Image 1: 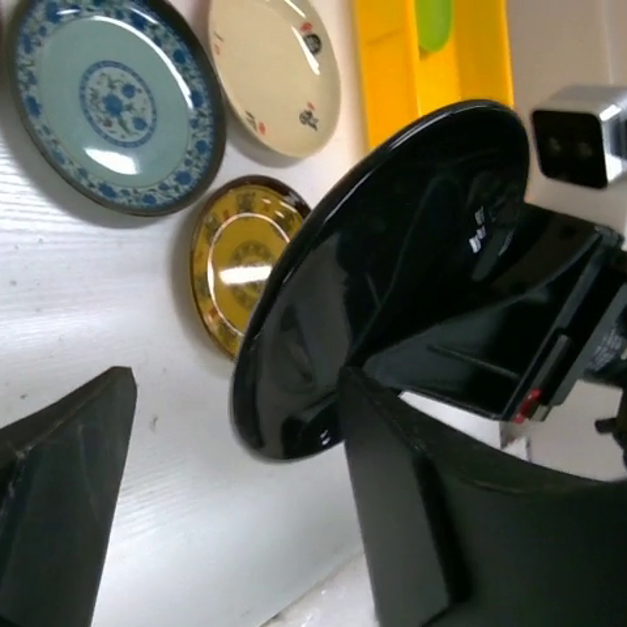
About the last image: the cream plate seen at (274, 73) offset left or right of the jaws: right by 0.025 meters
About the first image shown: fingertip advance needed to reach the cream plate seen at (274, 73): 0.347 meters
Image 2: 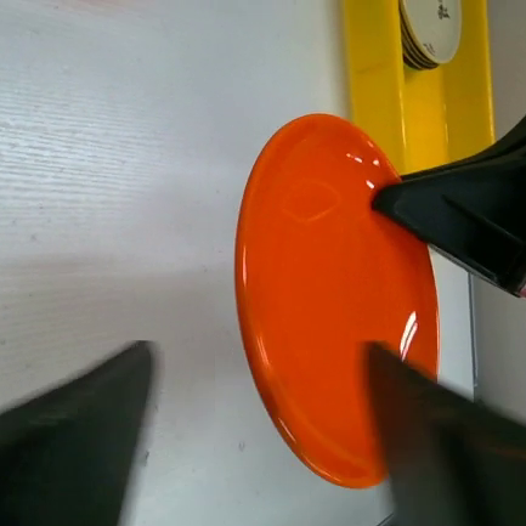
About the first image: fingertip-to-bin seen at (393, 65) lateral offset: right by 0.140 meters
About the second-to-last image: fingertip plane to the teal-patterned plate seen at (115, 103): 0.231 meters
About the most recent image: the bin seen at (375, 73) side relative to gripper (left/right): right
